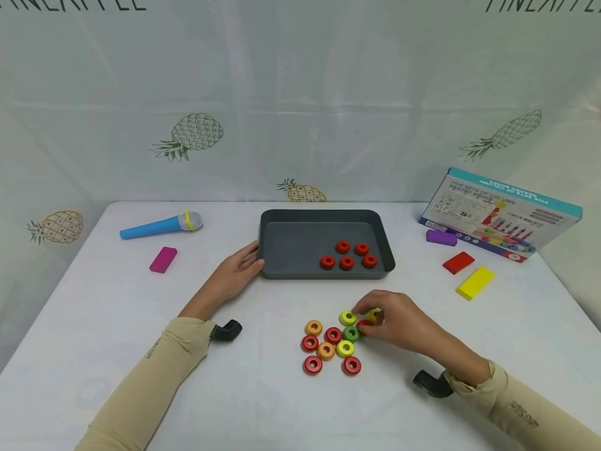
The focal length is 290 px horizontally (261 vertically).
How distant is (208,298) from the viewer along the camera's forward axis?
0.46 metres

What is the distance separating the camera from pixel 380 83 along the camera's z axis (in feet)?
1.51

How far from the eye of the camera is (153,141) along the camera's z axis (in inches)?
20.93

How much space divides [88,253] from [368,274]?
591mm

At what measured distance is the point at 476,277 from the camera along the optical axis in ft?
1.93

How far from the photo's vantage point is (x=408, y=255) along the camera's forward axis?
0.62 metres

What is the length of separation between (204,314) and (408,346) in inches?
12.16

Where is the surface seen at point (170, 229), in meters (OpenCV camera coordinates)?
(-0.286, 0.009, 0.615)

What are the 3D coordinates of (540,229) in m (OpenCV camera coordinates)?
(0.441, 0.008, 0.546)

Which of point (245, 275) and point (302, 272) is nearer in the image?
point (245, 275)

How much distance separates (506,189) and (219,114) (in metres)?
0.54

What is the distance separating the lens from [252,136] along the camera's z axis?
538 mm

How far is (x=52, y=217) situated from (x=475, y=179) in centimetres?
88.6

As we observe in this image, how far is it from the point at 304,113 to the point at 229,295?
0.38 metres

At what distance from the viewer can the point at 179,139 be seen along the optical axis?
1.760 ft

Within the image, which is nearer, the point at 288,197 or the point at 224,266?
the point at 224,266

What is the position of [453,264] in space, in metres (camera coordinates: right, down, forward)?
(0.316, 0.091, 0.606)

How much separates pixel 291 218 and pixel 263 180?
0.380 ft

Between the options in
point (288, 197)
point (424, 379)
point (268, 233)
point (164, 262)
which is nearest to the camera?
point (424, 379)

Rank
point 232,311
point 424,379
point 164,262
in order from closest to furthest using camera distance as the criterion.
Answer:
1. point 424,379
2. point 232,311
3. point 164,262

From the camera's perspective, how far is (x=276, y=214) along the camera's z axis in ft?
2.13

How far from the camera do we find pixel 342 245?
605 millimetres
